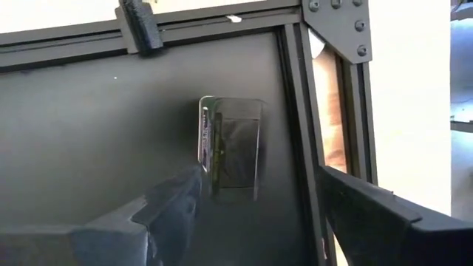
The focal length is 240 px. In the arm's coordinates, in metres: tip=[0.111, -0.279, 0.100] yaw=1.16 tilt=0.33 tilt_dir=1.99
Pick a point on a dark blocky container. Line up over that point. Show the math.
Dark blocky container: at (230, 148)
Going straight down, the gripper lands at: (250, 166)
Gap right in the picture ≈ -0.010 m
Gap up in the picture ≈ 0.010 m
Picture right, in the arm's axes = (cos(yaw), sin(yaw)) = (cos(1.16), sin(1.16)) = (0.399, 0.917)
Picture up, in the arm's axes = (-sin(yaw), cos(yaw)) = (-0.917, 0.399)
Move = gap right · picture right + gap up · picture up = -0.010 · (0.399, 0.917) + 0.010 · (-0.917, 0.399) = (-0.013, -0.005) m
Target = tip + move = (0.111, -0.279) + (-0.013, -0.005) = (0.098, -0.284) m
Distance to move = √((-0.013)² + (-0.005)²) = 0.014 m
Lined up before the move (within 0.02 m)? 0.014 < 0.02, so yes
